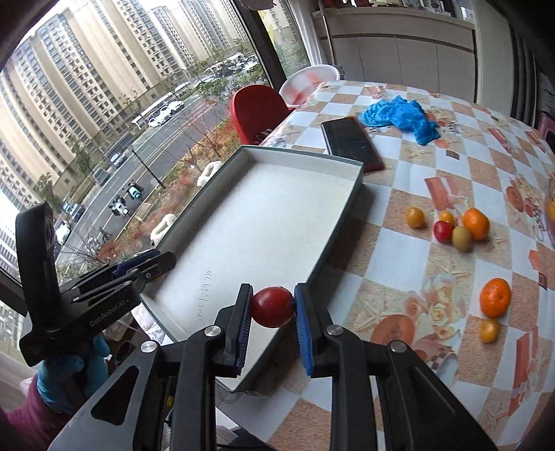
### The spot at pixel (244, 255) and the spot at pixel (288, 85): which of them is farther from the lens?
The spot at pixel (288, 85) is further away.

### From this vantage point, how far off is the spot at pixel (383, 79)?
That's 1068 millimetres.

### The spot at pixel (415, 350) or the spot at pixel (398, 292): which one is nearer the camera?
The spot at pixel (415, 350) is closer to the camera.

### Any idea how far the spot at pixel (288, 85) is from the spot at pixel (383, 214)?
approx 1252 millimetres

### Depth check: is the spot at pixel (383, 214) in front of the spot at pixel (236, 93) from the camera's point of view? Write 1 for yes and 0 for no.
1

### Compute the norm of the vector from the spot at pixel (415, 350) to the spot at pixel (236, 93).
Around 1046 millimetres, point to point.

### The spot at pixel (383, 79) is how far from the spot at pixel (244, 255)?
roughly 1651 millimetres

